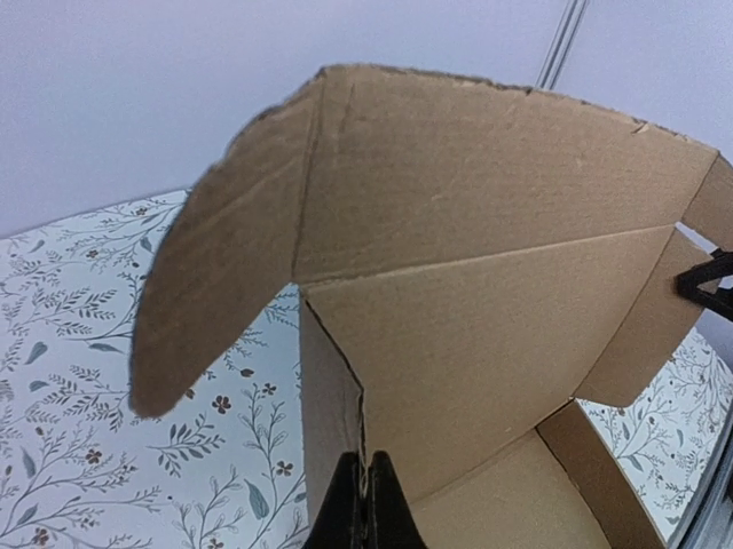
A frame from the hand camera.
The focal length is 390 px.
1. In this picture, how far from the camera is pixel (381, 380)?
about 5.5 inches
2. How far is pixel (352, 15) from where the picture was taken?
about 17.8 inches
3. In this picture, how far from the camera is pixel (63, 353)?
about 11.9 inches
4. Say how far pixel (63, 353) is from pixel (522, 347).
about 15.7 inches
